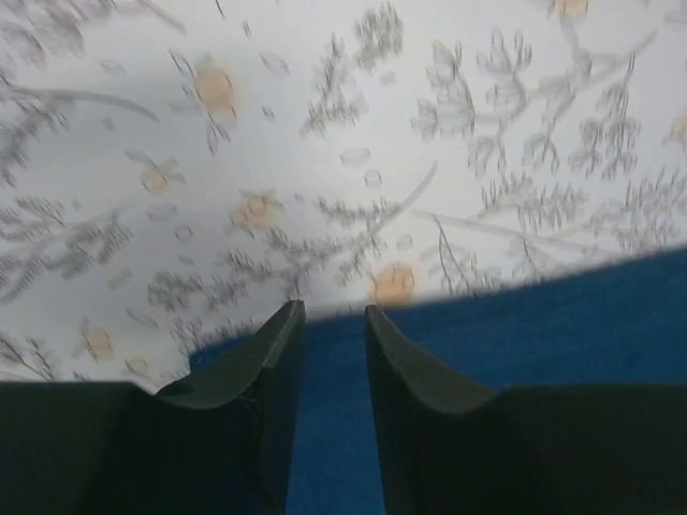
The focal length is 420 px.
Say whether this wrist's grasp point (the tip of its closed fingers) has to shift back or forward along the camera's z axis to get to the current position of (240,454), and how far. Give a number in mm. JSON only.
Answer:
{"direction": "back", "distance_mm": 91}

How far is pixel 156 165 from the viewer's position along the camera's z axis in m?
0.16

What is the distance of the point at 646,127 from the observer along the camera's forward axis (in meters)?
0.17

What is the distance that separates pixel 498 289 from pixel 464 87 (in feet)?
0.29

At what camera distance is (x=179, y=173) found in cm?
16.1

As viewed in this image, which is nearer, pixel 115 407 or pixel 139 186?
pixel 115 407

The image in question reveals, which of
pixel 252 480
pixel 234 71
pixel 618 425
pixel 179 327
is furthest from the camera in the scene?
pixel 179 327

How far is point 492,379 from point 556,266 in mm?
60

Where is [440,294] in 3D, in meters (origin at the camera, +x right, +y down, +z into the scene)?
(0.047, 0.015, 0.187)

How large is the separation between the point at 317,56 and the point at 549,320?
15.3 cm

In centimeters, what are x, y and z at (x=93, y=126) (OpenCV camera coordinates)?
(-8.9, -5.0, 15.3)

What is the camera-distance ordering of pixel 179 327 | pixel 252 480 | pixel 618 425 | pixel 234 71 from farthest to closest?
pixel 179 327
pixel 234 71
pixel 252 480
pixel 618 425

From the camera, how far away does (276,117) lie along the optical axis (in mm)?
159

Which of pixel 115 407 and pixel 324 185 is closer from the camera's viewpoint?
pixel 115 407

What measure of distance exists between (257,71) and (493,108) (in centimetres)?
9.3

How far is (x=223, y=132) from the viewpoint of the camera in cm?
15.9

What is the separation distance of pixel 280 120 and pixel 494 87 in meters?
0.08

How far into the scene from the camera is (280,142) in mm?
162

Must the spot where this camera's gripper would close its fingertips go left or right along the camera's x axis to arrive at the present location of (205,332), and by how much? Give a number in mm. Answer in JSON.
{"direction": "left", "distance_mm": 54}

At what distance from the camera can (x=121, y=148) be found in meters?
0.16

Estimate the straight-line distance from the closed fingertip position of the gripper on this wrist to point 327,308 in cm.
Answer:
3.4

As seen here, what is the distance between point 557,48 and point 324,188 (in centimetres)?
10.5

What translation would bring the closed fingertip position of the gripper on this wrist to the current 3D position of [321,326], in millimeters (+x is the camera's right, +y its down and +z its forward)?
(-5, 11, 36)

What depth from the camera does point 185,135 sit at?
15.8 centimetres

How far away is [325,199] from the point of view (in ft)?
0.56

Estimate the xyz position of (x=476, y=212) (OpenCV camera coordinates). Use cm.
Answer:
(6.0, -2.0, 17.8)

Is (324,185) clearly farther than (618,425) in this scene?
Yes
